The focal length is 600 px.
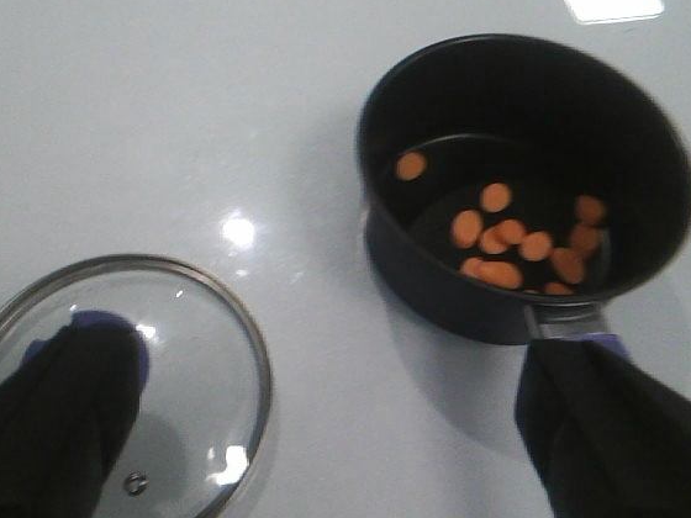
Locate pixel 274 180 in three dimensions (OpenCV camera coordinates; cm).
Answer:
(-4.8, -5.4, 41.0)

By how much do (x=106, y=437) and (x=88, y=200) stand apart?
337 millimetres

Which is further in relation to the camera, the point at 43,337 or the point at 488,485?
the point at 43,337

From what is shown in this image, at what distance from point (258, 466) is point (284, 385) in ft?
0.147

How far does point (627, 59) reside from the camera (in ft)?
1.535

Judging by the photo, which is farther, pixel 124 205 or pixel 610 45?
pixel 610 45

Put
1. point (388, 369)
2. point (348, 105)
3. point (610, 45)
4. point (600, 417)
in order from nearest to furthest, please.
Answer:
point (600, 417) → point (388, 369) → point (348, 105) → point (610, 45)

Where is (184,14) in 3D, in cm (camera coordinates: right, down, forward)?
(-13.1, -19.9, 48.3)

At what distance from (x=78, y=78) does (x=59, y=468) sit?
0.435 metres

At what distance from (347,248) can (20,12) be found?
13.34 inches

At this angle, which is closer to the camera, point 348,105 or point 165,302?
point 165,302

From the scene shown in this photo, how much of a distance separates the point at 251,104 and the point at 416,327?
8.09 inches

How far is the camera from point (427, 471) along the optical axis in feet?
1.072

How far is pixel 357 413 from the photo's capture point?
339 mm

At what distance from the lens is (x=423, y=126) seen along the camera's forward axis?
403 mm

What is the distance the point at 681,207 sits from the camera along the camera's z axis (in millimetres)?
307

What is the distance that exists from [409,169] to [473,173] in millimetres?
44

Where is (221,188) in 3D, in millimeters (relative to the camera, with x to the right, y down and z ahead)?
(-84, -48, 405)

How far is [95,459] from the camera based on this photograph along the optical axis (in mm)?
90

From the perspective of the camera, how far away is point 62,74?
449 mm

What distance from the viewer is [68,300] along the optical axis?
36.5 cm

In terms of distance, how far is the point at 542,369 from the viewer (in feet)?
0.335

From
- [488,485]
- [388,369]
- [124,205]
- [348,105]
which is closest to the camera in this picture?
[488,485]
